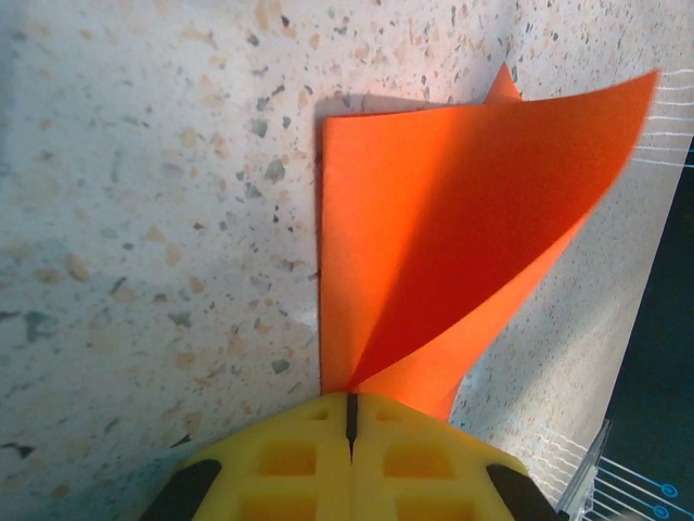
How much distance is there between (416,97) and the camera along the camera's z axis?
0.282 feet

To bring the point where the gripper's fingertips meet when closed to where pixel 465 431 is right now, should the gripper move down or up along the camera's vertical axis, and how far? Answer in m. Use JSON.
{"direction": "down", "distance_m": 0.032}

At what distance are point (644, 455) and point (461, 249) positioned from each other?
69.6cm

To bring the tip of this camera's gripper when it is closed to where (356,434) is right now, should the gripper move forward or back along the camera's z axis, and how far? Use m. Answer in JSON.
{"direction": "back", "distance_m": 0.022}

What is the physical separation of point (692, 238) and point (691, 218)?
0.03m

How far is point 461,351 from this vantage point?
113mm

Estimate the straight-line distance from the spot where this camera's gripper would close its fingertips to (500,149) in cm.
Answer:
6.7

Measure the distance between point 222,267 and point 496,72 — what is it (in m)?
0.09

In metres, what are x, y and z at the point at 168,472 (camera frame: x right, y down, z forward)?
(-0.028, 0.033, 0.065)

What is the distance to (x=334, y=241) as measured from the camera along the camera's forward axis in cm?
7.7

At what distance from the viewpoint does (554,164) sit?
9.4 cm

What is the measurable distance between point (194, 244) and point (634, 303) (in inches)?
21.21

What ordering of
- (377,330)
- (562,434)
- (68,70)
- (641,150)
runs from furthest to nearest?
(562,434) → (641,150) → (377,330) → (68,70)

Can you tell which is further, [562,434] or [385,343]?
[562,434]

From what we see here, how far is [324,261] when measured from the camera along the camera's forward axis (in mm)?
78

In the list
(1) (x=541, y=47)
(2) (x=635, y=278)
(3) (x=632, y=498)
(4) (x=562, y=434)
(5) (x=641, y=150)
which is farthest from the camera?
(3) (x=632, y=498)

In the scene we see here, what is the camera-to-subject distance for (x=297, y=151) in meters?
0.07

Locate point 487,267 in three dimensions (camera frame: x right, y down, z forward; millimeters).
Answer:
(31, 2, 93)

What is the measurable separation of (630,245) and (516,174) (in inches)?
12.21

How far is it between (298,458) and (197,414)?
0.02 meters

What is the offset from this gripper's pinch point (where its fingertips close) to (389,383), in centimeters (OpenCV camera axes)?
(0.9, -0.5, 0.5)

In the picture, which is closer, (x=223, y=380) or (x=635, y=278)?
(x=223, y=380)

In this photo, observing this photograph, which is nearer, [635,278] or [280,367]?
[280,367]

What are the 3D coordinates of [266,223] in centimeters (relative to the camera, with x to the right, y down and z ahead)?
(-1.3, -0.6, 6.6)

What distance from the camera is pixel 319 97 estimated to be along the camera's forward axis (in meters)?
0.07

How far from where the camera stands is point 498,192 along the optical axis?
0.09 metres

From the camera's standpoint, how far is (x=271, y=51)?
59 mm
